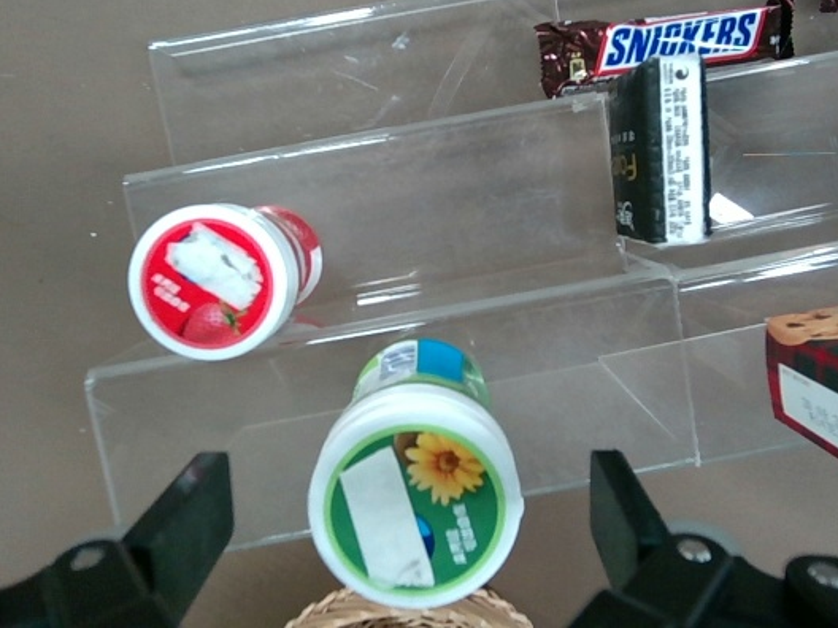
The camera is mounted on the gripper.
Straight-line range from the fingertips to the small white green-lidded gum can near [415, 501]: 0.4 in.
